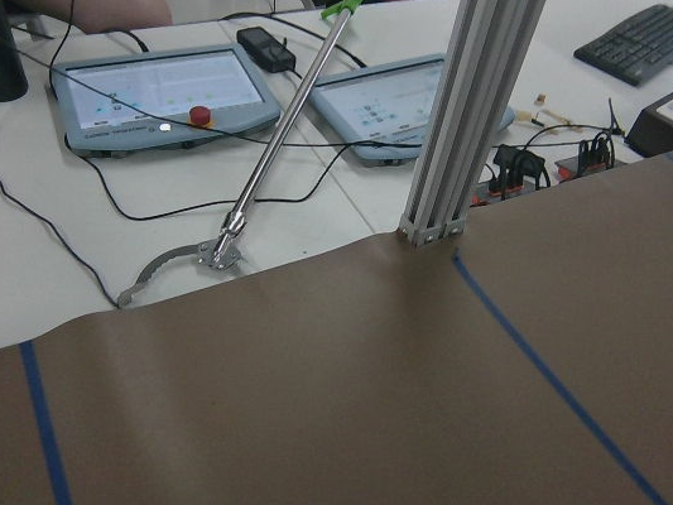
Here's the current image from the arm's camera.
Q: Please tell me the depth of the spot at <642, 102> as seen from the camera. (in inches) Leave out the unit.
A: 42.5
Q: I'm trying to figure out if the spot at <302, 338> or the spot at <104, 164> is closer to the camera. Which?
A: spot at <302, 338>
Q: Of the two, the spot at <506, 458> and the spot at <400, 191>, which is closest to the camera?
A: spot at <506, 458>
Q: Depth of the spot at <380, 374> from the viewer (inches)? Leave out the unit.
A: 19.9
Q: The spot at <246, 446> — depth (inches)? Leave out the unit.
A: 17.7
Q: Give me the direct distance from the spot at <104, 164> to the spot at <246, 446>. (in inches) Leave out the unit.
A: 19.7
